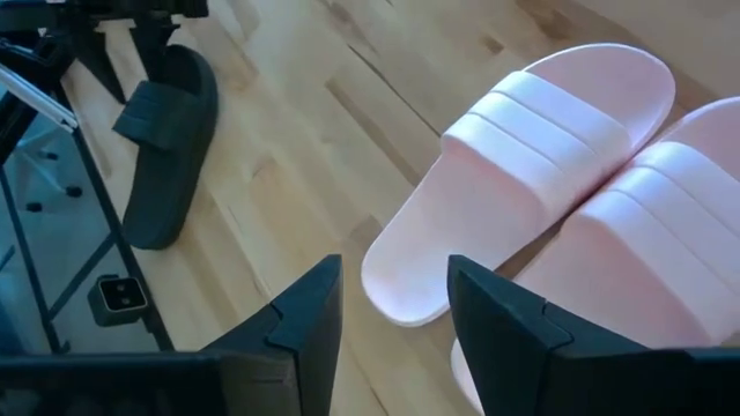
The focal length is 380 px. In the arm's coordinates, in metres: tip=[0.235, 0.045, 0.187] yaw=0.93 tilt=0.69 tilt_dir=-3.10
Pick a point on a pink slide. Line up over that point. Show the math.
Pink slide: at (563, 120)
Where the gripper would land: (505, 270)
Offset right in the image ≈ 0.046 m
Offset up in the image ≈ 0.093 m
Image right, in the arm's axes = (cos(yaw), sin(yaw)) = (cos(0.93), sin(0.93)) = (0.598, 0.802)
Image up, in the arm's axes = (-sin(yaw), cos(yaw)) = (-0.802, 0.598)
Move = offset right · image right + offset up · image up = 0.046 · (0.598, 0.802) + 0.093 · (-0.802, 0.598) = (-0.047, 0.093) m
New position = tip + move = (0.235, 0.045) + (-0.047, 0.093) = (0.188, 0.138) m
Distance to move = √((-0.047)² + 0.093²) = 0.104 m
Lined up already (within 0.02 m)? 0.104 ≥ 0.02, so no
